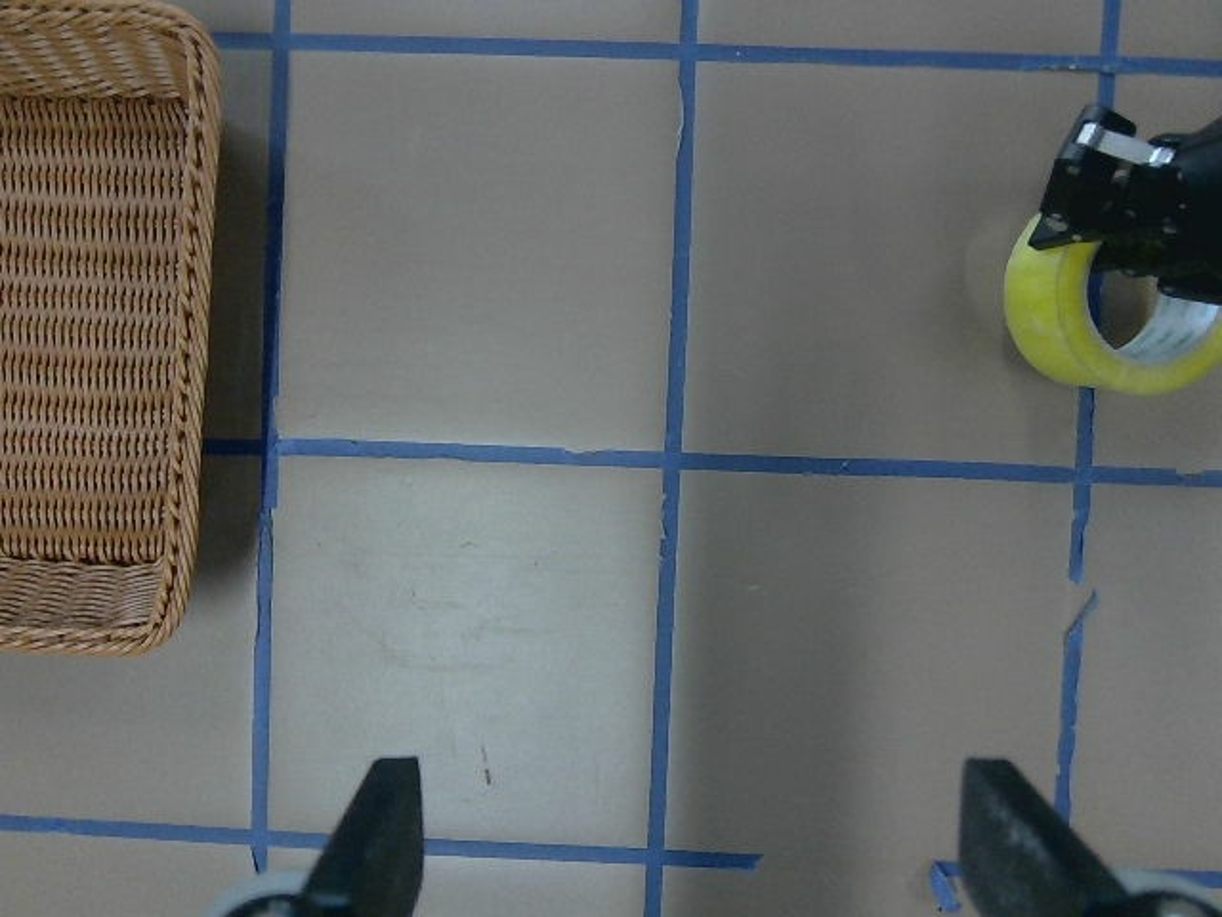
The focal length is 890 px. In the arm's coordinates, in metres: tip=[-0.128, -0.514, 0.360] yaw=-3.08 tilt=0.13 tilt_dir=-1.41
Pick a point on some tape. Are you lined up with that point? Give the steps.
Tape: pixel (1173, 352)
Where the gripper would land: (651, 567)
Gap right in the image: about 0.277 m
Gap up in the image: about 0.115 m
Image right, in the arm's axes = (cos(yaw), sin(yaw)) = (cos(-3.08), sin(-3.08)) = (-0.998, -0.062)
Image up, in the arm's axes = (-sin(yaw), cos(yaw)) = (0.062, -0.998)
Move = gap right * image right + gap up * image up = 0.277 * (-0.998, -0.062) + 0.115 * (0.062, -0.998) = (-0.269, -0.132) m
Target = tip + move = (-0.128, -0.514) + (-0.269, -0.132) = (-0.397, -0.646) m
Length of the move = sqrt((-0.269)^2 + (-0.132)^2) = 0.300 m
Lined up (within 0.02 m)? 0.300 >= 0.02, so no
